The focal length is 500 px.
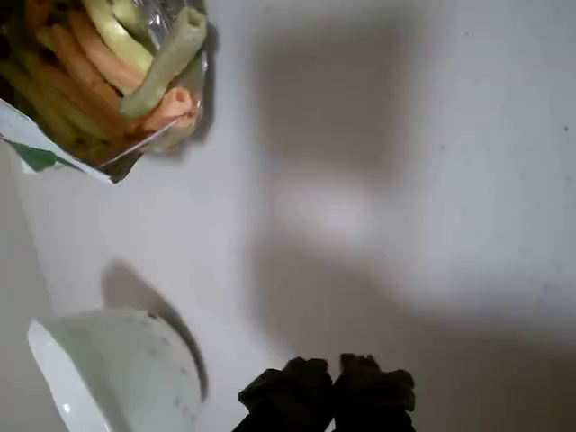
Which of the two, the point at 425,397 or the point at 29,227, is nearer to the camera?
the point at 425,397

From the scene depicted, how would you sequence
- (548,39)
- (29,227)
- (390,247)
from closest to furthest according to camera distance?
(548,39)
(390,247)
(29,227)

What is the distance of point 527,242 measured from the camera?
0.116 meters

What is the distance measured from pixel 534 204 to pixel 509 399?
66 millimetres

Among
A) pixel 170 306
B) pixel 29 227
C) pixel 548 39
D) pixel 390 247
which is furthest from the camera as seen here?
pixel 29 227

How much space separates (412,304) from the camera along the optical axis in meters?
0.147

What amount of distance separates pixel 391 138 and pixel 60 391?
21.9 centimetres

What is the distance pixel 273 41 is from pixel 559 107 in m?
0.088

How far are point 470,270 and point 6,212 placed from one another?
0.459 m

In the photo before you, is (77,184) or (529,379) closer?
(529,379)

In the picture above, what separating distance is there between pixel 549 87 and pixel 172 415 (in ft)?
0.632

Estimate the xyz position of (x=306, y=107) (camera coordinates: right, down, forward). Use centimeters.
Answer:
(-0.5, -3.2, 14.6)

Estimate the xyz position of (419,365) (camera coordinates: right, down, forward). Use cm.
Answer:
(3.2, 5.1, 15.5)

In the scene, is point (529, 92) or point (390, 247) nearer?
point (529, 92)

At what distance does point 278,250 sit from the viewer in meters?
0.177

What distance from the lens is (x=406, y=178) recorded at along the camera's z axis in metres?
0.133

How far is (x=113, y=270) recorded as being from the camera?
288 millimetres

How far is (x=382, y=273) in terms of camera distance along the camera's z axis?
15.1 cm

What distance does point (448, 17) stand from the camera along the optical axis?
10.8cm

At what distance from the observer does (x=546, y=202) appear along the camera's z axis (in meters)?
0.109

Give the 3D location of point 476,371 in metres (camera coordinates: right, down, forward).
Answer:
(0.048, 0.049, 0.141)

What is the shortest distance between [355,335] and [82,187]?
20.5 cm

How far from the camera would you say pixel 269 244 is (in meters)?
0.179
